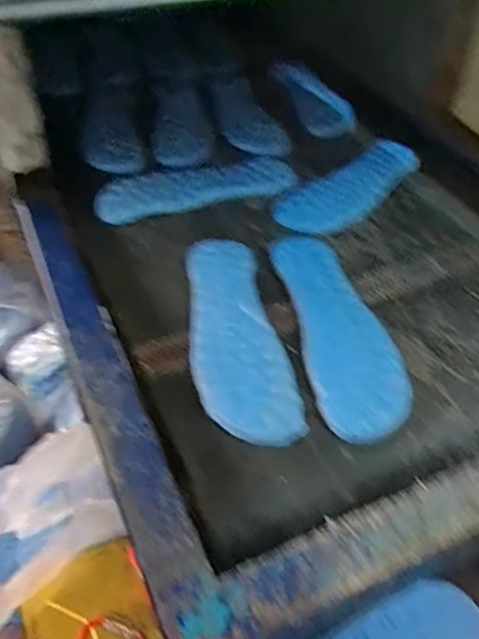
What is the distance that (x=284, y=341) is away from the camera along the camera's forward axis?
0.53m

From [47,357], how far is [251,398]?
77.5 cm

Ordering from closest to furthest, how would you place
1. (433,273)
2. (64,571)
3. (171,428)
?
1. (171,428)
2. (433,273)
3. (64,571)

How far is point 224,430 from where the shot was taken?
1.512ft

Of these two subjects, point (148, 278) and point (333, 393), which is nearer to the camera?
point (333, 393)

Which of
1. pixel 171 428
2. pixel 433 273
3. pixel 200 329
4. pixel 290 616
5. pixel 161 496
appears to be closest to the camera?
pixel 290 616

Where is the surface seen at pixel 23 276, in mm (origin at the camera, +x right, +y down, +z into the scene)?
(-504, -100, 1363)

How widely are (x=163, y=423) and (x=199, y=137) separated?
0.47 m

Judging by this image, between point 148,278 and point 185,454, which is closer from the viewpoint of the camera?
point 185,454

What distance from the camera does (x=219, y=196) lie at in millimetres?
721

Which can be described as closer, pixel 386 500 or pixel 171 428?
pixel 386 500

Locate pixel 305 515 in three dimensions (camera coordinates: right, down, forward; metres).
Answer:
(0.049, 0.145, 0.425)

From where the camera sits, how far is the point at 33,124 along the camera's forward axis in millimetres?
733

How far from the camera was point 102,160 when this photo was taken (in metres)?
0.76

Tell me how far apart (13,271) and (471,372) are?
1.14 meters

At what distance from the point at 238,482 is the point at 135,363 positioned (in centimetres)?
15.0

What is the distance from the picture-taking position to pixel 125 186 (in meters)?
0.69

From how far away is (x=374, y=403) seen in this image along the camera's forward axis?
482mm

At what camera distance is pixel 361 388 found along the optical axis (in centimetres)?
49.1

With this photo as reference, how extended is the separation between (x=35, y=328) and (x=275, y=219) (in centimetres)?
73.8

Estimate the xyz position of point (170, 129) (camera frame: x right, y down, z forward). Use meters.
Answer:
(-0.092, -0.254, 0.791)

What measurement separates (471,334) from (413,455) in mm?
151

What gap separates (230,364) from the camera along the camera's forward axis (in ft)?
1.65
